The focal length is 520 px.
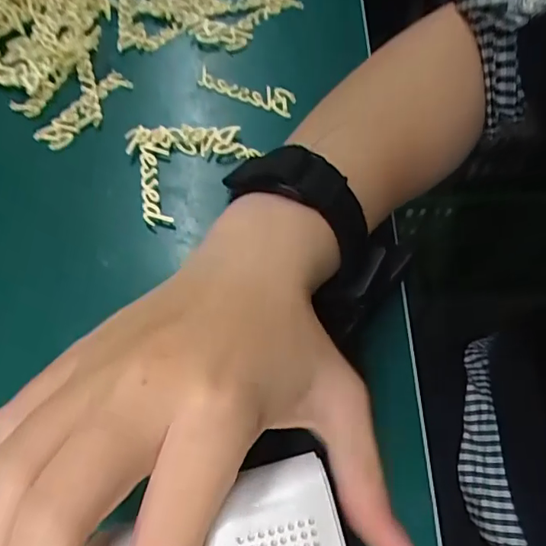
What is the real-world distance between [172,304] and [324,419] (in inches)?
2.49

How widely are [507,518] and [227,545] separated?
0.255m

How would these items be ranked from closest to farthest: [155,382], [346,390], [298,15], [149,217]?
[155,382] → [346,390] → [149,217] → [298,15]

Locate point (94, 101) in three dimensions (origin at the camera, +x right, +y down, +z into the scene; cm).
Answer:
(-10.9, -10.4, 31.8)

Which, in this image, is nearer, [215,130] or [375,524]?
[375,524]

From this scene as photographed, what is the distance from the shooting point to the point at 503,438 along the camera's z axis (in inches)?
13.96

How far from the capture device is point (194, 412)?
0.139 meters

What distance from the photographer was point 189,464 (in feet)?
0.444

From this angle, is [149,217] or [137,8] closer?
[149,217]

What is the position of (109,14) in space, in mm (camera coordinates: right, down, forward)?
(-108, -171, 346)

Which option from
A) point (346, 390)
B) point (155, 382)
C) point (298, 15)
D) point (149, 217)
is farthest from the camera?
point (298, 15)

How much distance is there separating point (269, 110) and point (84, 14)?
13.5cm

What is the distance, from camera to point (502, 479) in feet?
1.122

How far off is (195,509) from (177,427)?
21 mm

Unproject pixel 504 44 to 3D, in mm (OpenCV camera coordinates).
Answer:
(115, -114, 261)

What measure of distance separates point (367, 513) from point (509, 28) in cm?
22.7

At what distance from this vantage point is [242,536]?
0.149 m

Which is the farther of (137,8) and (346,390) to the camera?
(137,8)

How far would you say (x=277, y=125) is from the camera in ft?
1.084

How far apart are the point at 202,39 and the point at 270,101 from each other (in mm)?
66

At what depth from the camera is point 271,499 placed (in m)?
0.154

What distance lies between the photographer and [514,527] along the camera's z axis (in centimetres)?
32.6

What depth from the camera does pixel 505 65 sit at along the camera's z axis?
0.263 m
